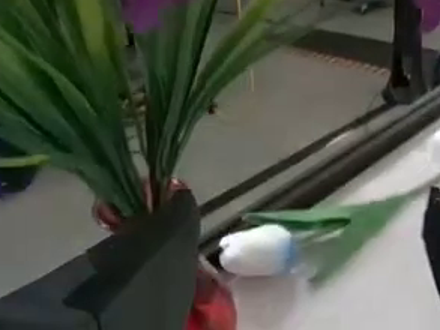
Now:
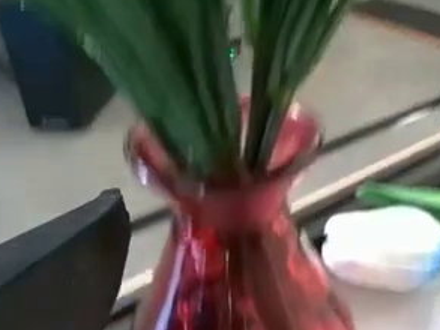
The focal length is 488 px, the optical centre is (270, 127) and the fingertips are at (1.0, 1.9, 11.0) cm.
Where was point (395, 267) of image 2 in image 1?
[261, 262]
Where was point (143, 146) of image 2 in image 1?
[101, 213]
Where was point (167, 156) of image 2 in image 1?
[114, 216]
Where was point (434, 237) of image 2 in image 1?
[284, 241]
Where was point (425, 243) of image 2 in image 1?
[278, 245]
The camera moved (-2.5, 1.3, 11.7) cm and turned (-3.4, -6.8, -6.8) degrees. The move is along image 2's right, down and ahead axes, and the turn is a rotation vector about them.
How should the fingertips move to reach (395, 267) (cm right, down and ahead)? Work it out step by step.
In image 1: (261, 262)
Lens distortion: small
With the camera's turn undone = (261, 262) rotated by (3.4, 6.8, 6.8) degrees = (305, 233)
Disparity in x = 305 - 395 = -90 px
Pixels from centre = 305 - 270 = 35 px
Depth = (focal length · move right - pixels from centre · move ahead) / disparity = (488 · (-2.5) - 35 · 11.7) / (-90) = (-1220 - 409.5) / (-90) = -1629.5 / (-90) = 18.1 cm
Right of the camera = (x - centre x) · depth / focal length = (395 - 270) · 18.1 / 488 = 4.6 cm
Down from the camera = (y - centre y) · depth / focal length = (267 - 127) · 18.1 / 488 = 5.2 cm
Offset = (right, down, depth) - fingertips = (4.6, 5.2, 18.1) - (1.0, 1.9, 11.0) = (3.6, 3.3, 7.1) cm
Between the fingers? no
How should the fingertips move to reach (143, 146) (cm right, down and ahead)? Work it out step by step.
In image 1: (101, 213)
Lens distortion: small, but there's too little parallax to triangulate reliably
Depth by eye ≈ 9.9 cm
Right of the camera = (x - centre x) · depth / focal length = (143 - 270) · 9.9 / 488 = -2.6 cm
Down from the camera = (y - centre y) · depth / focal length = (146 - 127) · 9.9 / 488 = 0.4 cm
Offset = (right, down, depth) - fingertips = (-2.6, 0.4, 9.9) - (1.0, 1.9, 11.0) = (-3.6, -1.5, -1.1) cm
Between the fingers? maybe
